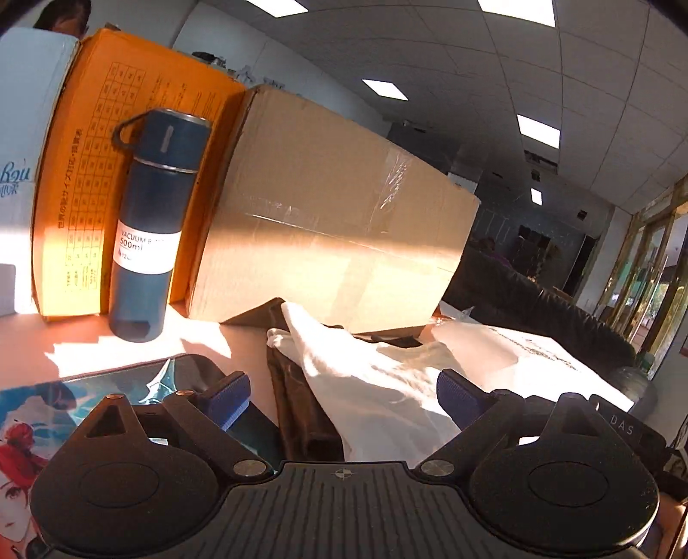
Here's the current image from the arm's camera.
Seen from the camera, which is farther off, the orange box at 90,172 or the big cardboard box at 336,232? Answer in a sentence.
The big cardboard box sits farther back.

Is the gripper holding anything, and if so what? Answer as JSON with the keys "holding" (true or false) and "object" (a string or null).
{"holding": false, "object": null}

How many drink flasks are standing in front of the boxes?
One flask

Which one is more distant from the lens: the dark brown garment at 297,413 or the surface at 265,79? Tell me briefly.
Farther: the surface at 265,79

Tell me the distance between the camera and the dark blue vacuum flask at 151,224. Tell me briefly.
Looks like 231 mm.

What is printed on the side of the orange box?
A grid chart and East Asian characters

